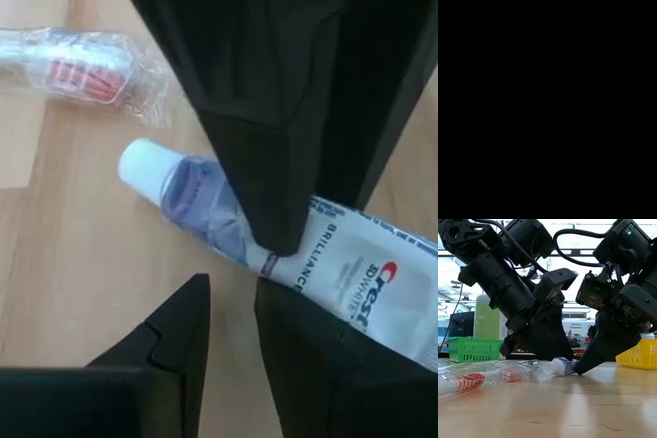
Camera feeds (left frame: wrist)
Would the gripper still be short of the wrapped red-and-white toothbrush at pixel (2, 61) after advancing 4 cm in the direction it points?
Yes

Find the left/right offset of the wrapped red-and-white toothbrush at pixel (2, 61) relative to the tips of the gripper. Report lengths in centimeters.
Maybe 9.6 cm to the left.

